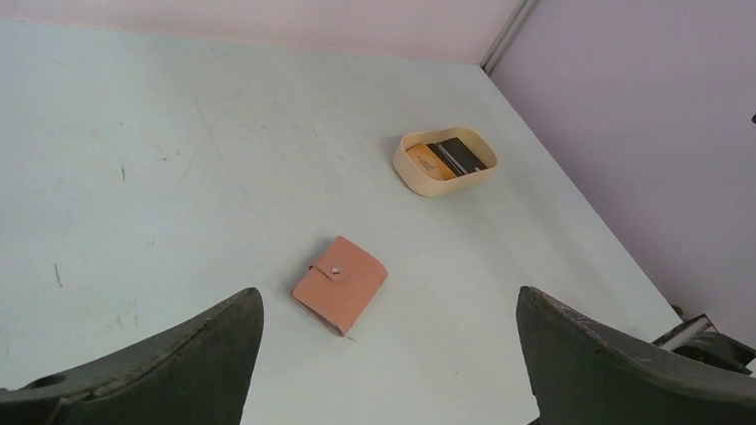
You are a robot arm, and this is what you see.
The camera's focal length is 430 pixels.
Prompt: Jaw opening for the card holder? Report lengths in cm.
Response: 7.6

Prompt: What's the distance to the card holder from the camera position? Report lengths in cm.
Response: 47.6

